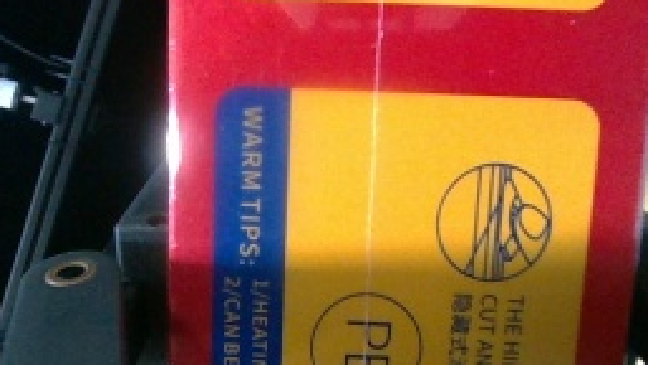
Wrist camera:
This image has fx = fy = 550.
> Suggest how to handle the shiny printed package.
Grip it gently but firmly by its sides, since its glossy surface may be slippery and squeezing too hard could dent it.
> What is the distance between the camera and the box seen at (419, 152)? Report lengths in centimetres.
6.7 cm.
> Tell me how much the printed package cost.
I can't tell what the package cost from this photo.
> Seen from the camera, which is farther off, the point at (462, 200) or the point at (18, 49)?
The point at (18, 49).
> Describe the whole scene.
A glossy red package with yellow and blue printed panels fills much of the view, turned so that its text runs sideways. It carries English and Chinese lettering along with line-drawn circular symbols. To the left are dark mechanical-looking parts, one with a brass-coloured ring around a hole, against a very dark background.
